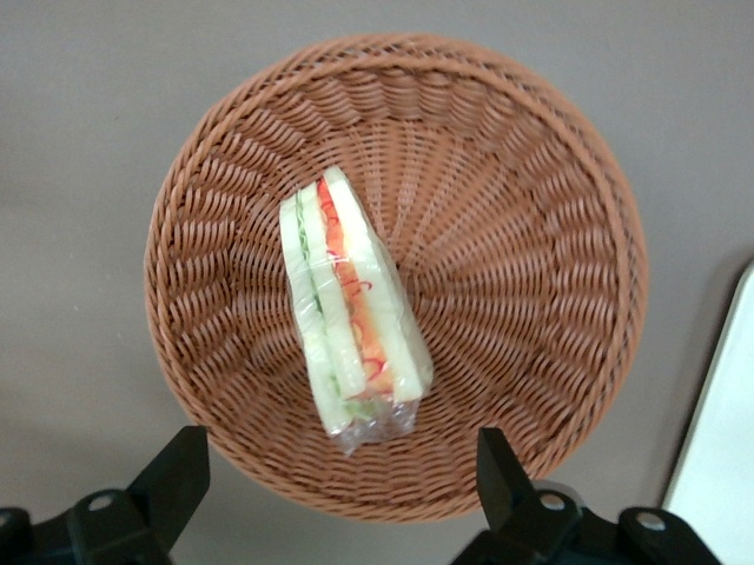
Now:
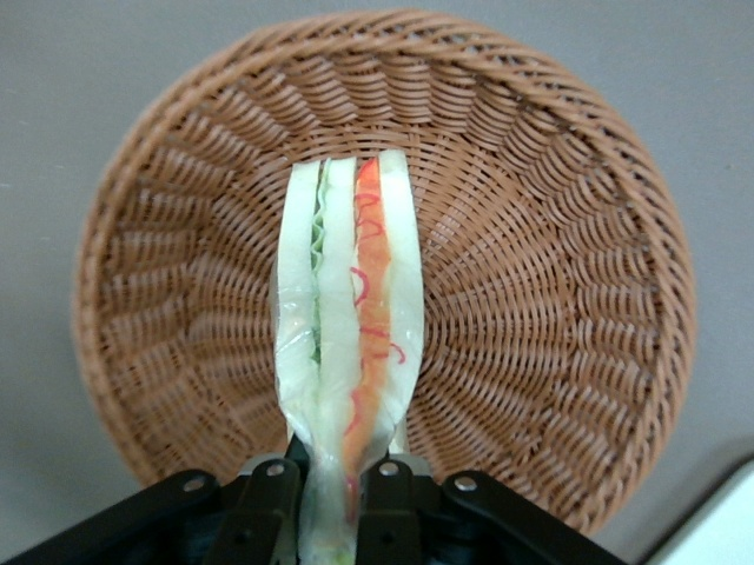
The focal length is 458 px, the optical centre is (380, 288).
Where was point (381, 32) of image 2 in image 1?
[293, 72]
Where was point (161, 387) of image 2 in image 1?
[250, 407]
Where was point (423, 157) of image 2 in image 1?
[368, 147]
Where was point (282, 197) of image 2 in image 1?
[276, 224]
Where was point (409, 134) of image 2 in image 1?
[350, 135]
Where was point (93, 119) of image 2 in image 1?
[117, 230]
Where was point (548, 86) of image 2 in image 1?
[429, 54]
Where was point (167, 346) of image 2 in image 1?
[241, 375]
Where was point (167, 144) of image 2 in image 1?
[179, 219]
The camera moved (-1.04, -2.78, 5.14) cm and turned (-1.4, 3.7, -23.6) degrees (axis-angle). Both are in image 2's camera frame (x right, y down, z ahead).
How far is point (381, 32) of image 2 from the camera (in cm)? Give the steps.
Match in image 1: (293, 72)
Lens distortion: small
Corrected for the turn = (293, 72) rotated by (1.4, -3.7, 23.6) degrees = (360, 33)
Disparity in x = 360 - 381 = -21 px
Pixels from centre = 360 - 380 = -20 px
Depth = (focal length × move right - pixels from centre × move ahead) / disparity = (458 × (-1.04) - (-20) × 5.14) / (-21) = (-476.32 - (-102.8)) / (-21) = -373.52 / (-21) = 17.8 cm
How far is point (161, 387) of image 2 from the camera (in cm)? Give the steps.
Match in image 1: (250, 407)
Lens distortion: small
Corrected for the turn = (250, 407) rotated by (1.4, -3.7, 23.6) degrees = (183, 329)
Disparity in y = 329 - 387 = -58 px
Pixels from centre = 329 - 288 = 41 px
Depth = (focal length × move down - pixels from centre × move ahead) / disparity = (458 × (-2.78) - 41 × 5.14) / (-58) = (-1273.24 - 210.74) / (-58) = -1483.98 / (-58) = 25.6 cm
